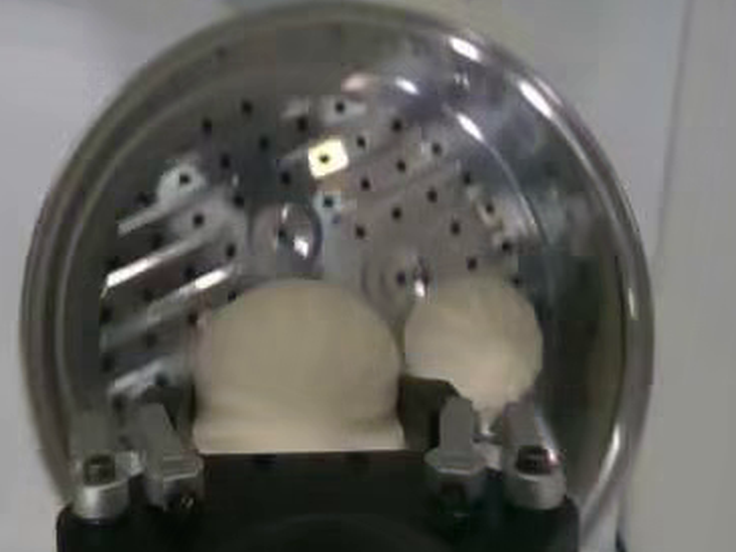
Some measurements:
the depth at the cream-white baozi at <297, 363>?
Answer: Around 22.7 cm
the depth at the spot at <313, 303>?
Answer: Around 23.5 cm
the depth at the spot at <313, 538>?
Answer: Around 13.5 cm
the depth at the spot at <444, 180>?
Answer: Around 39.6 cm
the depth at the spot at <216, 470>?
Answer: Around 16.0 cm
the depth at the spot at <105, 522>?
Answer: Around 13.9 cm
